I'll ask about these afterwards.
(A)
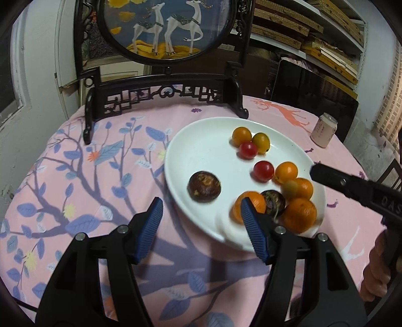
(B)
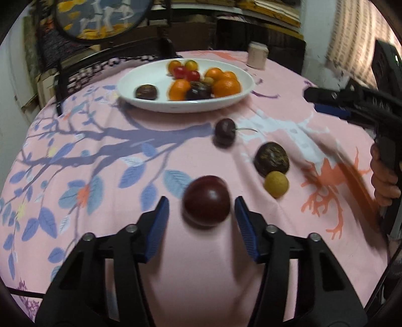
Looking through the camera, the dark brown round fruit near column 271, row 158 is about 0.148 metres away.
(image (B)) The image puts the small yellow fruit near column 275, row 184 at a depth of 0.134 metres.
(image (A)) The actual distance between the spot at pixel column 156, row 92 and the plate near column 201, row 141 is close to 0.172 metres.
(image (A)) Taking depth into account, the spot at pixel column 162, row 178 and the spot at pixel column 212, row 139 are 0.118 metres apart.
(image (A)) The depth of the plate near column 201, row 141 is 0.263 metres.
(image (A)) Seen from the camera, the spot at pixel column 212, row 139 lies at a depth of 0.276 metres.
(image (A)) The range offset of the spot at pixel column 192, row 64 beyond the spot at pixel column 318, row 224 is 0.772 metres.
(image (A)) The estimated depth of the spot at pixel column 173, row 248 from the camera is 0.143 metres.
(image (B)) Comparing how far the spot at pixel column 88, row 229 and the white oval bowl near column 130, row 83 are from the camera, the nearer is the spot at pixel column 88, row 229.
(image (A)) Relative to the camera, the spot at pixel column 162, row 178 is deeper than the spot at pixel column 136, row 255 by 0.149 metres.
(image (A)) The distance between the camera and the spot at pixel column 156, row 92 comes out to 0.323 metres.
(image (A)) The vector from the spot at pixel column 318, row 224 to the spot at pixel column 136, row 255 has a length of 0.199 metres.
